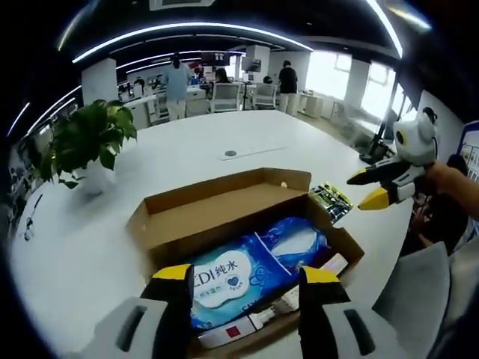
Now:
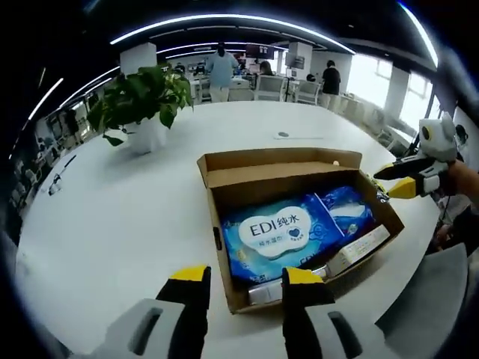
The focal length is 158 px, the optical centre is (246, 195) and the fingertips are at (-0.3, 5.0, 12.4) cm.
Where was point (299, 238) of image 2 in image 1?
[238, 286]
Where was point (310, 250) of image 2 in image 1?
[251, 297]
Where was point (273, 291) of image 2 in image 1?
[222, 335]
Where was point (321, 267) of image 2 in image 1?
[267, 308]
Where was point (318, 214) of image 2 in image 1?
[259, 255]
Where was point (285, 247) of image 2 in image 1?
[225, 297]
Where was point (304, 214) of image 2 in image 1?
[243, 258]
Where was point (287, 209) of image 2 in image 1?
[226, 254]
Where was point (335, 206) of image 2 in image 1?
[281, 240]
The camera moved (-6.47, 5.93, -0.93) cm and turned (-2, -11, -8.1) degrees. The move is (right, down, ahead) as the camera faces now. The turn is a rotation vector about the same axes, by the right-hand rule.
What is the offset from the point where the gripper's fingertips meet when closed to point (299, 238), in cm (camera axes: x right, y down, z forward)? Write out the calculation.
Match in image 1: (238, 286)
Lens distortion: too large to triangulate
Depth ≈ 20.8 cm
Right of the camera ≈ 7.4 cm
Down from the camera ≈ 6.1 cm
From the fingertips = (right, down, depth) − fingertips = (7.4, 6.1, 20.8) − (-0.3, 5.0, 12.4) = (7.7, 1.1, 8.4) cm
Is that point where the fingertips would close? no
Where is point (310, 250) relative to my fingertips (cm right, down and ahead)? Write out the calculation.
Match in image 1: (251, 297)
Lens distortion: too large to triangulate
Depth ≈ 19.7 cm
Right of the camera ≈ 8.8 cm
Down from the camera ≈ 7.6 cm
From the fingertips = (right, down, depth) − fingertips = (8.8, 7.6, 19.7) − (-0.3, 5.0, 12.4) = (9.1, 2.6, 7.3) cm
Is that point where the fingertips would close? no
